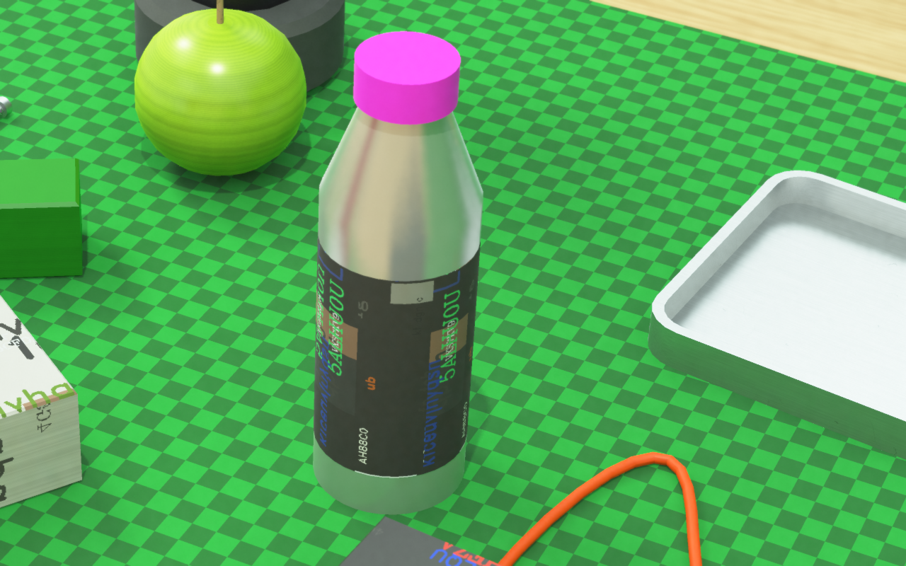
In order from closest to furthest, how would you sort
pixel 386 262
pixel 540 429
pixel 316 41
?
pixel 386 262 → pixel 540 429 → pixel 316 41

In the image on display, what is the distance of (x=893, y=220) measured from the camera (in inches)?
34.25

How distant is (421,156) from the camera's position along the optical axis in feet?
2.196

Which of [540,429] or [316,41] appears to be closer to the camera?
[540,429]

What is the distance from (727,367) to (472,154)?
0.540ft

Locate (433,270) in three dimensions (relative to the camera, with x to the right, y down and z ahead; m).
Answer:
(-0.006, -0.004, 0.684)

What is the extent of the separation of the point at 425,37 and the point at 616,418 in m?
0.166

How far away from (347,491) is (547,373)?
3.83 inches

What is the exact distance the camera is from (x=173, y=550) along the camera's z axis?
0.716 metres

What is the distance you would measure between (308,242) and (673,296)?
13.5cm

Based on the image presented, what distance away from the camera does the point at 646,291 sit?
0.840 meters

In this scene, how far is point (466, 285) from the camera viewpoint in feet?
2.289

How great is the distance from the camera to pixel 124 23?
3.207 feet

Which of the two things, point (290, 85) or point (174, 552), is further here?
point (290, 85)

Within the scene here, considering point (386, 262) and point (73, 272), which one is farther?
point (73, 272)

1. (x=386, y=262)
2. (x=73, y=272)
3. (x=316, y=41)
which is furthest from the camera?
(x=316, y=41)

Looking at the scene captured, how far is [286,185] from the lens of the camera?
2.900ft

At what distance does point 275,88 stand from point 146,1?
96mm

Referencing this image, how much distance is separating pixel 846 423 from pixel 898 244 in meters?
0.115

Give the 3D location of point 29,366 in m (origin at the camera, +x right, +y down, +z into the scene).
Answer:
(-0.131, 0.026, 0.728)

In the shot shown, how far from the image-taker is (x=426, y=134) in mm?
668

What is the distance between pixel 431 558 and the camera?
610mm

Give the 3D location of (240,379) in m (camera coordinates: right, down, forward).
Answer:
(-0.071, 0.032, 0.787)
